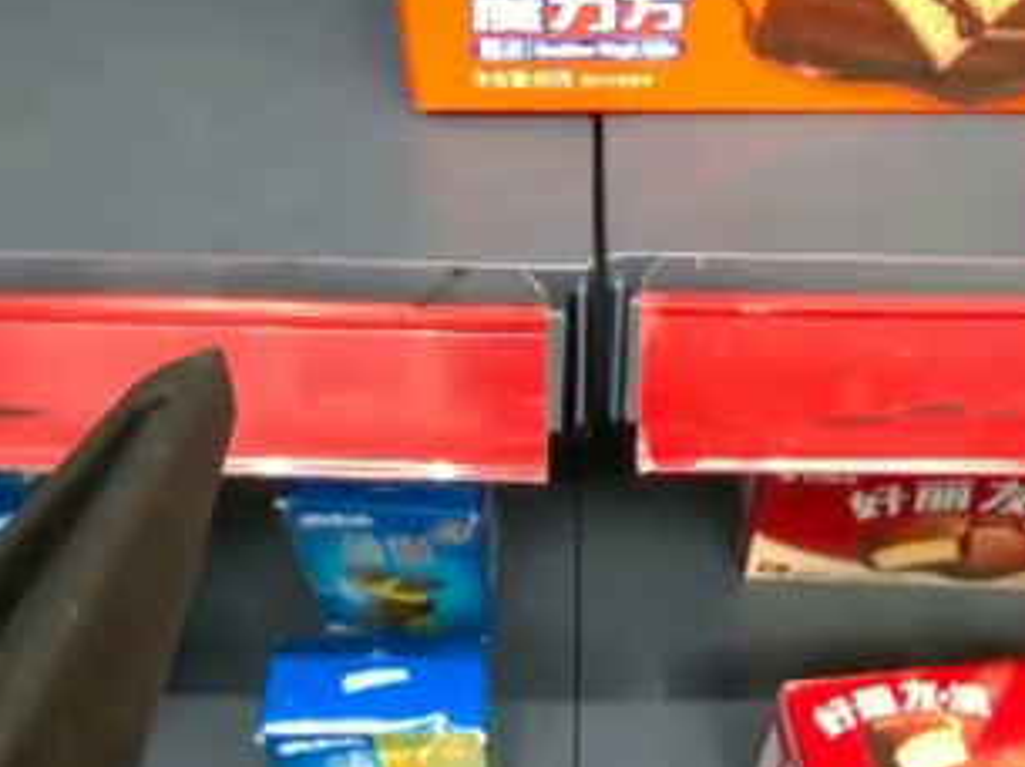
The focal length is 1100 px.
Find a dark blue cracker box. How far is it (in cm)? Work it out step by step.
Position in the image: (374, 714)
Edge pixels: (260, 742), (485, 737)
Apparent span = √((485 − 260)² + (742 − 737)²) = 225 px
True span ≈ 9.8 cm
Depth = focal length × true span / apparent span = 1100 × 9.8 / 225 = 47.9 cm
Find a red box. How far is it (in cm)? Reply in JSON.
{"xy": [1016, 758], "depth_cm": 49.0}
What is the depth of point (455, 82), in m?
0.264
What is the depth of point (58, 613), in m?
0.084
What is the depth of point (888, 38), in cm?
25.7
